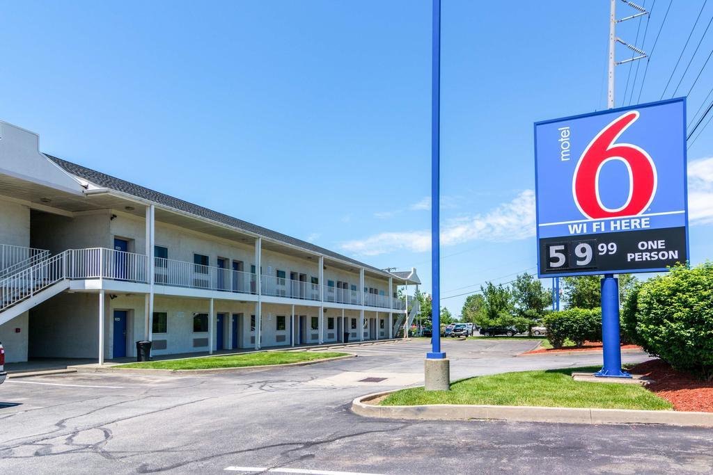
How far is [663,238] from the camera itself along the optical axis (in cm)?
1198

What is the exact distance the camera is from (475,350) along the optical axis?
1299 inches

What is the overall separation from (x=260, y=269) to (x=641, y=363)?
18.7 m

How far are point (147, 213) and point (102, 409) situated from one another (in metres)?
11.8

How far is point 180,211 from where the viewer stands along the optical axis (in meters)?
22.6

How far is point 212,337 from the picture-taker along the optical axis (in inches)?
993

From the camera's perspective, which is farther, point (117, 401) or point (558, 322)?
point (558, 322)

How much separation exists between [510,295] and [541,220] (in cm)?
5467

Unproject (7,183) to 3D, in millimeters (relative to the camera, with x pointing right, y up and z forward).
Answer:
(-11310, 1759, 18516)

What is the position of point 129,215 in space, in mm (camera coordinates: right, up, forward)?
(-9277, 909, 23328)

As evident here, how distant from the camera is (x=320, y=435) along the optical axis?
8.05m

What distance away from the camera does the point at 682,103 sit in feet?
39.9

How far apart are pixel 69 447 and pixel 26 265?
1475 centimetres

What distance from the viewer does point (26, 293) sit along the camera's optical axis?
1864cm

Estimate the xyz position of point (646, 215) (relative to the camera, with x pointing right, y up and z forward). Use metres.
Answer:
(6.19, 0.48, 12.20)

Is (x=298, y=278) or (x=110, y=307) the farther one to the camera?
(x=298, y=278)

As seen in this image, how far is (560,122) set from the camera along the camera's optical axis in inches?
533

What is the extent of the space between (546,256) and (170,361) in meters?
13.2

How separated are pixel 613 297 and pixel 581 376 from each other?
1934 millimetres

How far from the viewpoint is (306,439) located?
25.4 ft

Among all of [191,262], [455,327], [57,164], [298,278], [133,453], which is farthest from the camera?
[455,327]

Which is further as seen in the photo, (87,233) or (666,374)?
(87,233)

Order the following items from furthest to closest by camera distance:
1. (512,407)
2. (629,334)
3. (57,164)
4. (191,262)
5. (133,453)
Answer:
1. (191,262)
2. (57,164)
3. (629,334)
4. (512,407)
5. (133,453)
